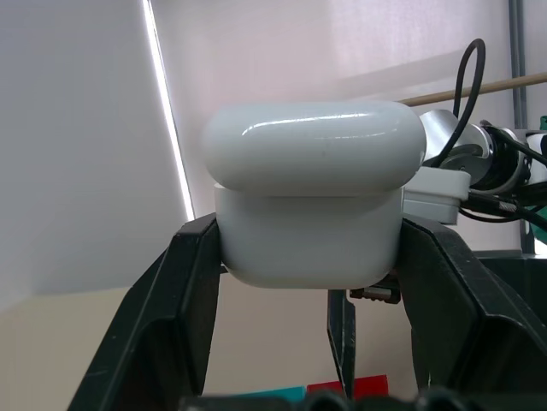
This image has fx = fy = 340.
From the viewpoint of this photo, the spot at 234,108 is 7.8 centimetres away.
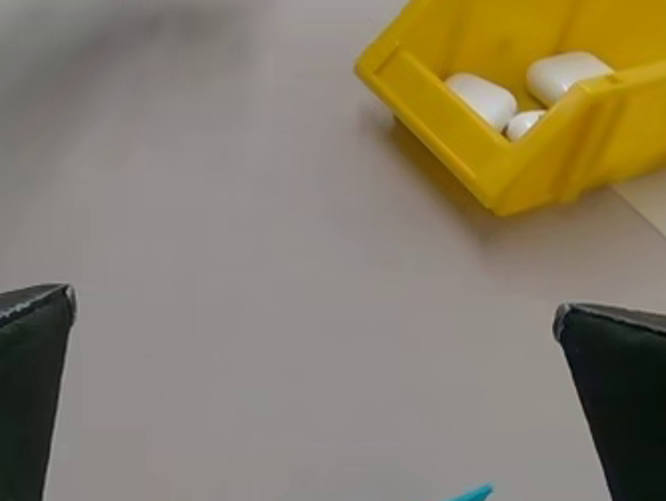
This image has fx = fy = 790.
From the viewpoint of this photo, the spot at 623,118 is 38.7 centimetres away.
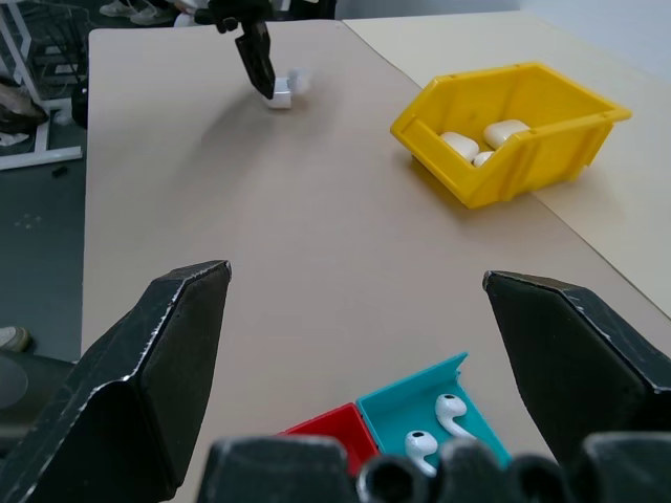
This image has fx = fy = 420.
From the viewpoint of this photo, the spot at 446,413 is 23.2 centimetres away.
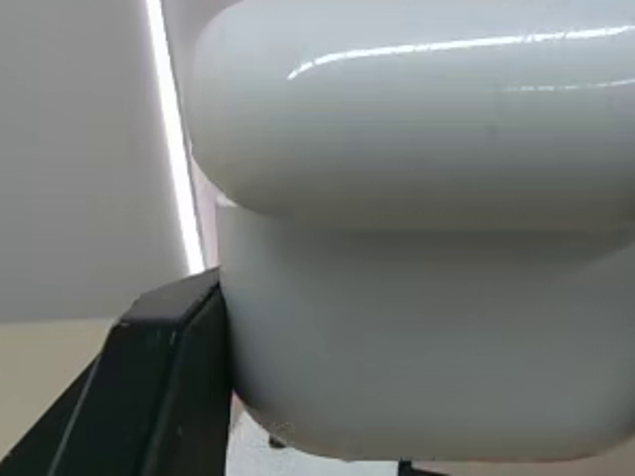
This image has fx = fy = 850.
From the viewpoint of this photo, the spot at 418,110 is 7.2 centimetres away.
